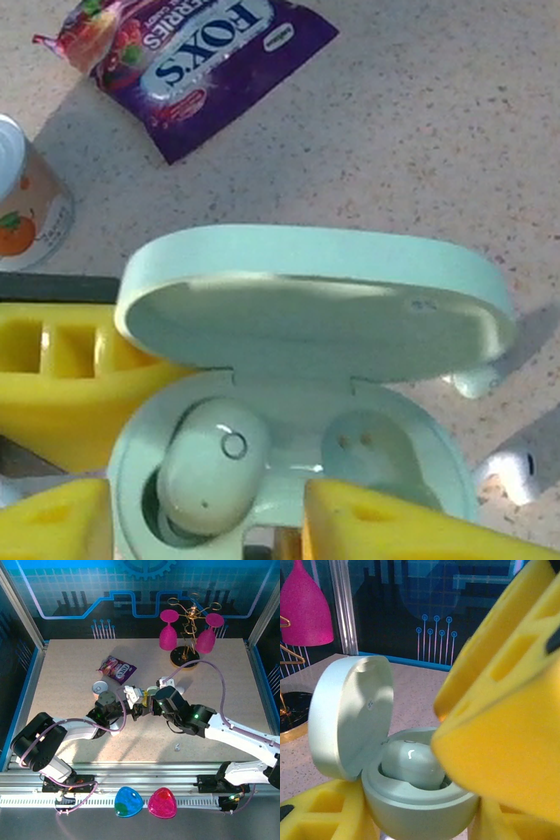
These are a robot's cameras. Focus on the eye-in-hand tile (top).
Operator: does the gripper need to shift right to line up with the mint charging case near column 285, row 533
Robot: Yes.
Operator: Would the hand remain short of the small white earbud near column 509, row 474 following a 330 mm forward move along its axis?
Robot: No.
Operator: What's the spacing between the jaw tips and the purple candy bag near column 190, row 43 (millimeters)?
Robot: 352 mm.
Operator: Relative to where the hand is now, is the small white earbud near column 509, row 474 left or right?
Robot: Right.
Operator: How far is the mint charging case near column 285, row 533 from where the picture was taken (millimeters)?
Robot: 100 mm.
